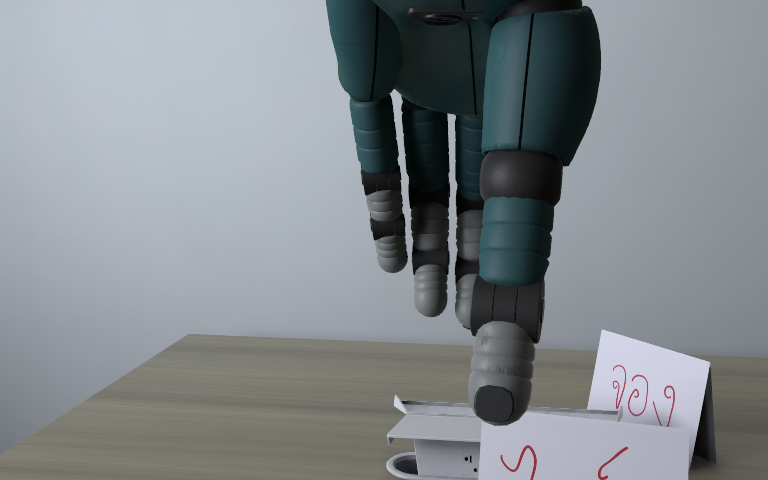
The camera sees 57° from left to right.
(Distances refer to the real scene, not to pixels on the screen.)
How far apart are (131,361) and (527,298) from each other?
5.137 ft

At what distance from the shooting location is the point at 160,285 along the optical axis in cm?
157.4

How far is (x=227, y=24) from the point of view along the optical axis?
1.50 meters

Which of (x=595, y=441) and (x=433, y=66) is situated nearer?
(x=433, y=66)

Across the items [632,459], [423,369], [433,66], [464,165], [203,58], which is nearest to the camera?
[433,66]

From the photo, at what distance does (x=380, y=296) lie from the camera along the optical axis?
1.53m

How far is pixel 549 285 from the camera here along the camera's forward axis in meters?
1.50

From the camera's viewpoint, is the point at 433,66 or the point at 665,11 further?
the point at 665,11

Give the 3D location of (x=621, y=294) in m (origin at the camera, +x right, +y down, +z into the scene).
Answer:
(0.495, 0.114, 1.486)

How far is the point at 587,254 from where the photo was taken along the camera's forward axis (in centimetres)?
148.4

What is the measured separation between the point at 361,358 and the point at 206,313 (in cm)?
44.9

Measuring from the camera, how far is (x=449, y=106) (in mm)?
243

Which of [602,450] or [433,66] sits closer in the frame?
[433,66]

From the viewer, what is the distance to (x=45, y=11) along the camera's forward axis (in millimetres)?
1535

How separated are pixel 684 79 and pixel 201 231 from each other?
105.2 centimetres

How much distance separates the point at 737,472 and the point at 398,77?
0.80 meters

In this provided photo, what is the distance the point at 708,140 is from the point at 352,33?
1.41 meters

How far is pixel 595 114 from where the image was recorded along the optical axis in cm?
145.4

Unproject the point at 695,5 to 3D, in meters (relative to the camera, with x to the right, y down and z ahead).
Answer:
(0.618, -0.465, 1.415)

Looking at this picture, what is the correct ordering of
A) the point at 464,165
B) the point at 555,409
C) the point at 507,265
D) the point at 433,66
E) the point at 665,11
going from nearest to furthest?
1. the point at 507,265
2. the point at 433,66
3. the point at 464,165
4. the point at 555,409
5. the point at 665,11

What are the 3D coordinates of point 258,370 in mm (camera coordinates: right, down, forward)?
(-212, 221, 1207)

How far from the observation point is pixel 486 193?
0.19m

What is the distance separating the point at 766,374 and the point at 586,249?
0.41 meters
